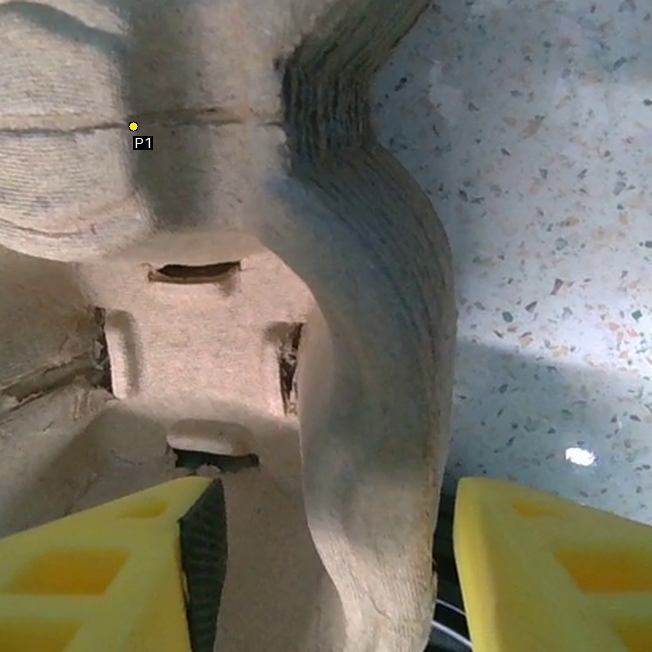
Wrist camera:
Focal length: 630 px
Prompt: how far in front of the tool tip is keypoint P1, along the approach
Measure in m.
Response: 0.012 m

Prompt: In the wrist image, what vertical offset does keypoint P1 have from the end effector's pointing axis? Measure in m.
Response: 0.054 m up

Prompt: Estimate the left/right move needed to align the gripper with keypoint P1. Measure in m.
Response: 0.026 m to the left

